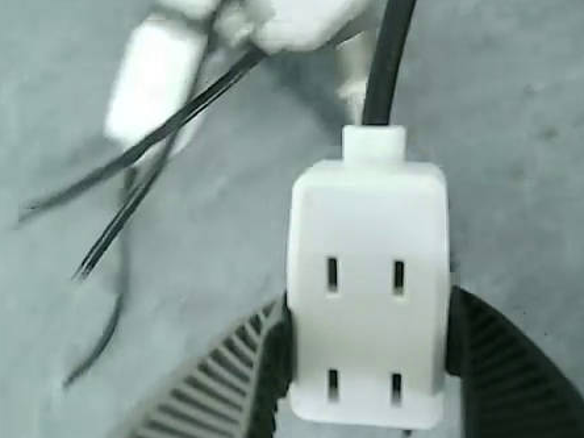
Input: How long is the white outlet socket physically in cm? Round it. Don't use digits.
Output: Six centimetres
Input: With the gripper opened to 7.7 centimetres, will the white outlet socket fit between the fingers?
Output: Yes
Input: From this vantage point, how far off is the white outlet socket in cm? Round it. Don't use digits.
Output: Twelve centimetres
